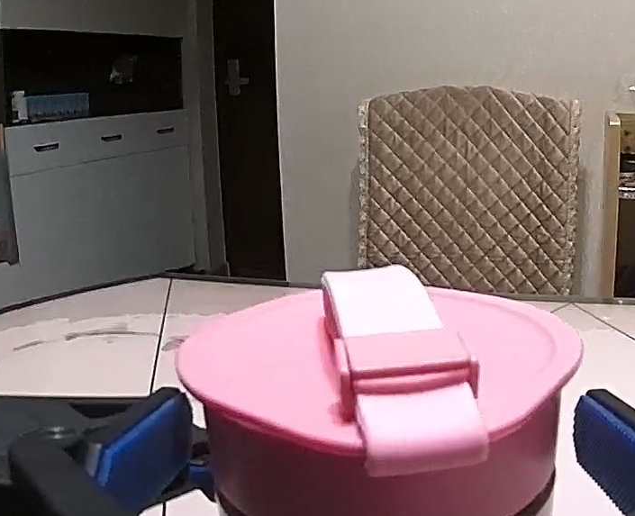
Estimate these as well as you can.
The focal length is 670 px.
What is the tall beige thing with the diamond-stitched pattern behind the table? It is the back of a chair with a quilted cover.
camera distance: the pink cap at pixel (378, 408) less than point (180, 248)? yes
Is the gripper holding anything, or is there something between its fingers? Not gripping; a pink-lidded container is between its fingers
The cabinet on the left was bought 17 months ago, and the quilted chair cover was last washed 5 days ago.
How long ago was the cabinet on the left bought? The cabinet on the left was bought 17 months ago.
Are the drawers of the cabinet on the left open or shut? Shut
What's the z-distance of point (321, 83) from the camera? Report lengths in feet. 4.8
